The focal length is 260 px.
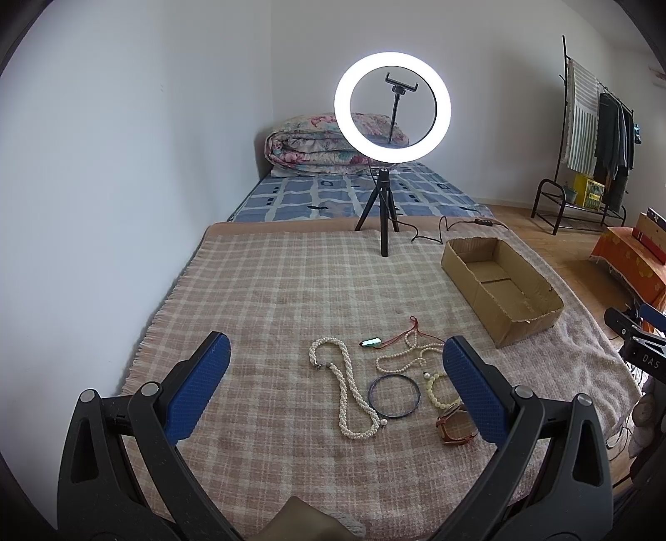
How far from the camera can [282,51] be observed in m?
1.27

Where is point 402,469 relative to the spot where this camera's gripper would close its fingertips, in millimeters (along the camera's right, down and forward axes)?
(80, 205, 87)

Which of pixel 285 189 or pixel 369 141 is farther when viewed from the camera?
pixel 285 189

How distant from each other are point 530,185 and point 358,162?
1787 millimetres

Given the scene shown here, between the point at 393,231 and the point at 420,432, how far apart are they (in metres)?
0.55

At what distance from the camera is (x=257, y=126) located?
1175 millimetres

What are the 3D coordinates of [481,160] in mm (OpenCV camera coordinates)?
(1191, -823, 1715)

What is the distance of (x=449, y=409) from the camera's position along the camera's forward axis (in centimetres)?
27.8

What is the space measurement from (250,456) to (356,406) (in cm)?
15.3

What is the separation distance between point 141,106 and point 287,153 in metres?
0.92

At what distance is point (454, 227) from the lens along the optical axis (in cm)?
73.2

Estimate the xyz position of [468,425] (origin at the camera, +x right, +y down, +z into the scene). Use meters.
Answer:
(0.175, 0.213, 0.251)

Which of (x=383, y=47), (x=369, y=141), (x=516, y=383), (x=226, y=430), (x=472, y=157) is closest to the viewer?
(x=226, y=430)

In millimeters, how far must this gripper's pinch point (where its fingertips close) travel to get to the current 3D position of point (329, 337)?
277

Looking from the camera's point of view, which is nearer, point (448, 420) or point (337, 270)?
point (448, 420)

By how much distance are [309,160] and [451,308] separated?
3.482 ft

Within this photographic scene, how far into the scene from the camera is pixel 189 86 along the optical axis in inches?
18.96

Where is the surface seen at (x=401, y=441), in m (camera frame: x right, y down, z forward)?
(0.083, 0.218, 0.250)

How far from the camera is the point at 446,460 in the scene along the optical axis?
21.8 centimetres

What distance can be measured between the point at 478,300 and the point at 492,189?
6.376 feet

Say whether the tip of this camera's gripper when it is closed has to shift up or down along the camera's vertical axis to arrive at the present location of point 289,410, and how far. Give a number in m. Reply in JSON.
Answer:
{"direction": "down", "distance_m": 0.158}

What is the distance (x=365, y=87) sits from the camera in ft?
4.74

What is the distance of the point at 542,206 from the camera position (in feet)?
5.91

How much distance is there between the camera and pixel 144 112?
1.116 ft

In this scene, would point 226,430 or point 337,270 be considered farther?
point 337,270

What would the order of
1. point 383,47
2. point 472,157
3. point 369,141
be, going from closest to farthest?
point 369,141 < point 383,47 < point 472,157

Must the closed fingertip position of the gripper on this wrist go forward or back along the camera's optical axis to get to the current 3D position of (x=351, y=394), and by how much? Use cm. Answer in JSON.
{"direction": "forward", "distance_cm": 18.4}
